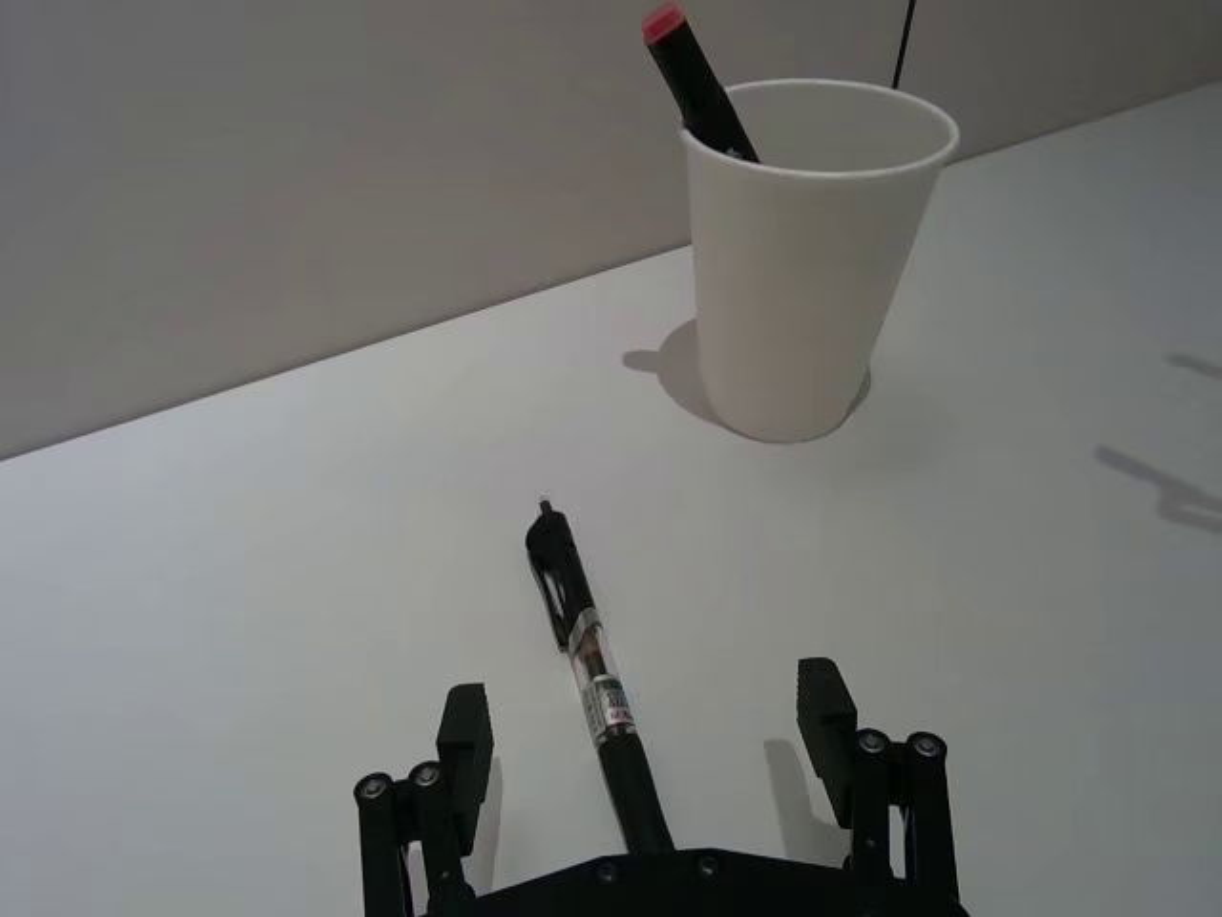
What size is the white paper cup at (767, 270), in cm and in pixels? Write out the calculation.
Real size ≈ 12.8 cm
Opposite edges: (714, 407), (840, 83)
Apparent size = √((840 - 714)² + (407 - 83)²) = 348 px
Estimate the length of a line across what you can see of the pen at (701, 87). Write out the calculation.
Real size ≈ 1.4 cm
Opposite edges: (676, 100), (717, 79)
Apparent size = √((717 - 676)² + (100 - 79)²) = 46 px
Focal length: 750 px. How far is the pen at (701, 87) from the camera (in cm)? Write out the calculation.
Depth = focal length · real size / apparent size = 750 · 1.4 / 46 = 22.8 cm
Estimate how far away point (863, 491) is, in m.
0.286
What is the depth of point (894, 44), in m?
0.415
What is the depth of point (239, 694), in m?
0.222
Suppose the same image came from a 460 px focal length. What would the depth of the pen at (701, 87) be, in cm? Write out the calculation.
Depth = focal length · real size / apparent size = 460 · 1.4 / 46 = 14.0 cm
